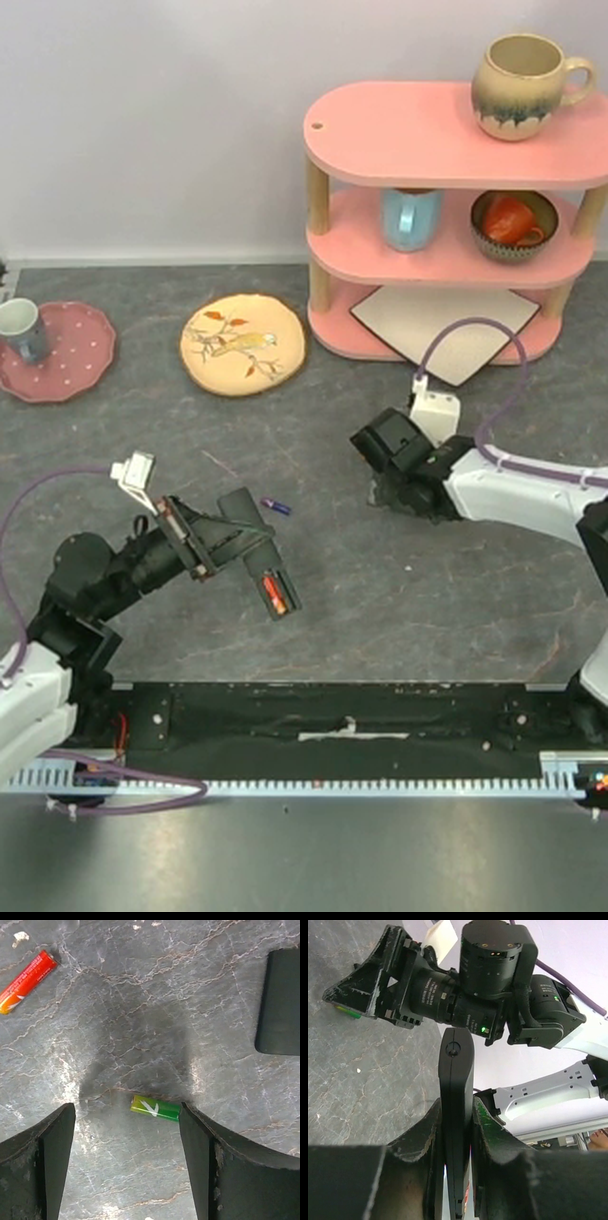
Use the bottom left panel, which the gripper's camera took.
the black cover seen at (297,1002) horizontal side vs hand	Right.
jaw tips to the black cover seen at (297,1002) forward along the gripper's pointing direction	1.6 inches.
